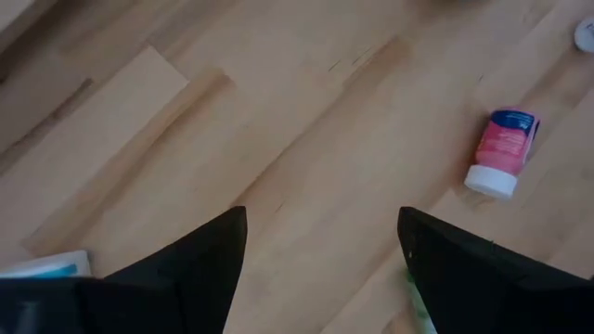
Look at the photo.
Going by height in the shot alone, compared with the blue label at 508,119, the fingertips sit lower.
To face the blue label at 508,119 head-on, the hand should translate 17.2 centimeters right and 0.8 centimeters up.
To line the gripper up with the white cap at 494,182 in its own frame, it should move 15.7 centimeters right and 4.2 centimeters down.
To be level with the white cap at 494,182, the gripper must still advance 14.1 centimeters.
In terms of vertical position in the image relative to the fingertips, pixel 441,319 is further down.
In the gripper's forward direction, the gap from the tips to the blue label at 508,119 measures 16.4 centimeters.
